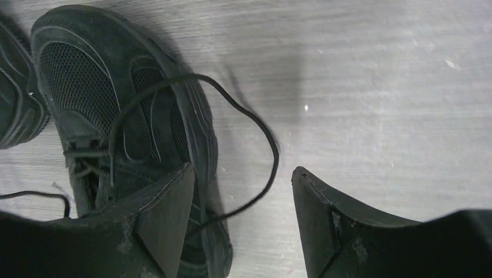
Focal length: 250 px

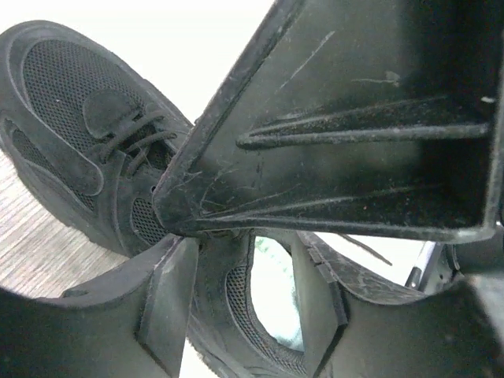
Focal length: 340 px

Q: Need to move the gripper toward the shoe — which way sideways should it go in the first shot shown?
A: left
